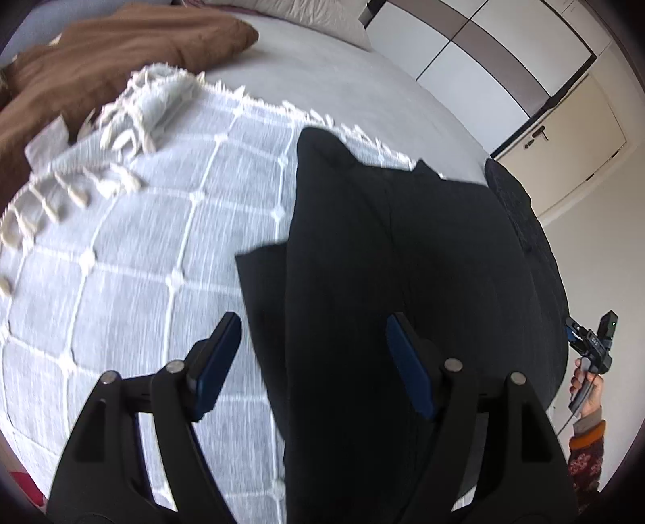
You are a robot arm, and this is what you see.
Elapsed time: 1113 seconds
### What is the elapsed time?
1113 seconds

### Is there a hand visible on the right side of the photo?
Yes, there is.

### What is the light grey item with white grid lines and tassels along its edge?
Blanket

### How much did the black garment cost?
I can't tell its price from the photo.

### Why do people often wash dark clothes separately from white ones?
Dye from the dark clothes can run and stain the white ones.

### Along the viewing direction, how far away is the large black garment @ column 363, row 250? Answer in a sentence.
In this image, the depth of the large black garment @ column 363, row 250 is roughly 17.6 cm.

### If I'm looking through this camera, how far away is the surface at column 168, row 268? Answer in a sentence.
In camera coordinates, the surface at column 168, row 268 has a depth of 14.2 cm.

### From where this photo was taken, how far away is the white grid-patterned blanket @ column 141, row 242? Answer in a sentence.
The distance between the lens and the white grid-patterned blanket @ column 141, row 242 is 14.0 cm.

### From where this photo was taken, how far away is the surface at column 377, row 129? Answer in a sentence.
Relative to the camera, the surface at column 377, row 129 sits at a depth of 38.7 cm.

